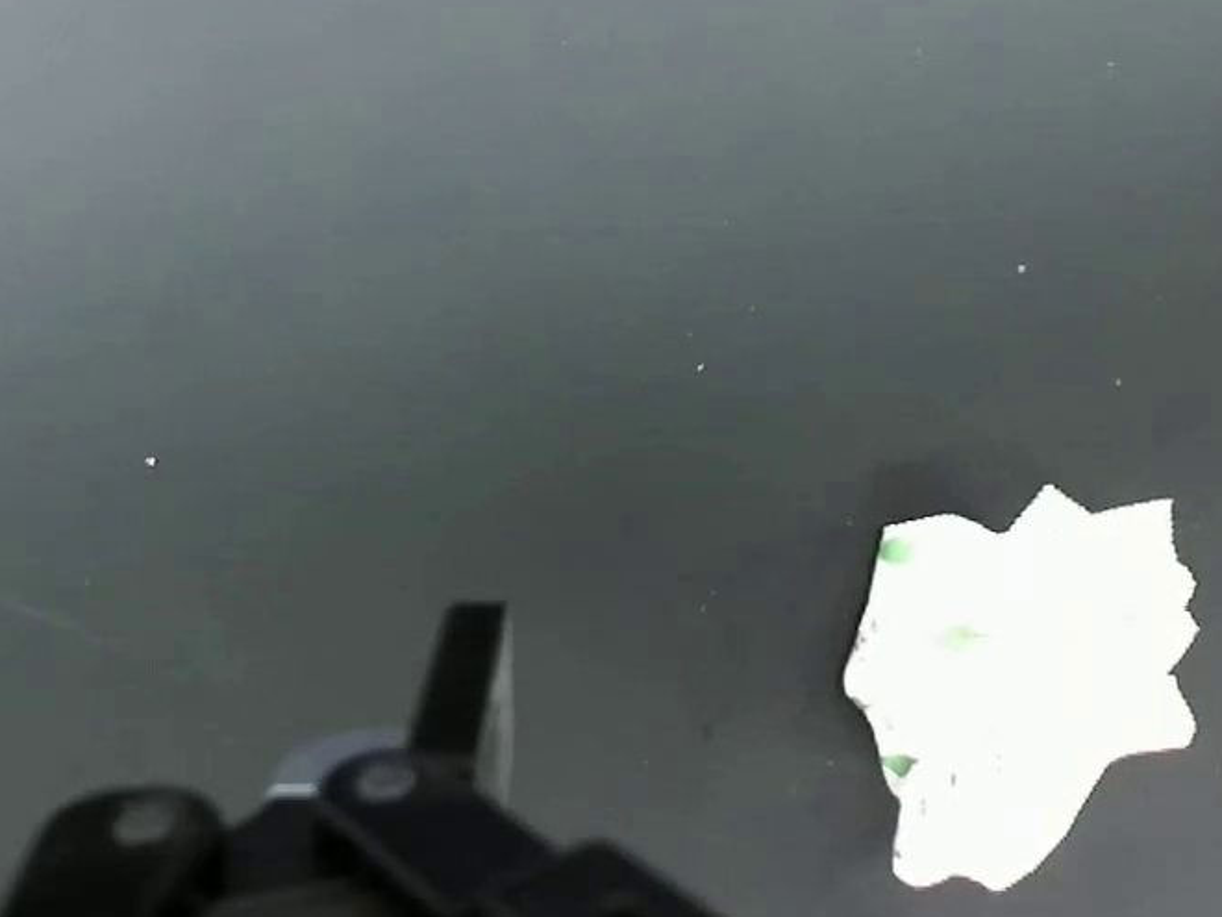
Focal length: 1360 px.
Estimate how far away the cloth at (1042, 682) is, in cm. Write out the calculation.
Actual span: about 13.6 cm
Endpoints: (870, 727), (1192, 644)
Apparent span = sqrt((1192 - 870)^2 + (727 - 644)^2) = 333 px
Depth = focal length * actual span / apparent span = 1360 * 13.6 / 333 = 55.5 cm
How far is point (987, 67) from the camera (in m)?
0.468
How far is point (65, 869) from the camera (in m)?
0.102
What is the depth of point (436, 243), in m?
0.470
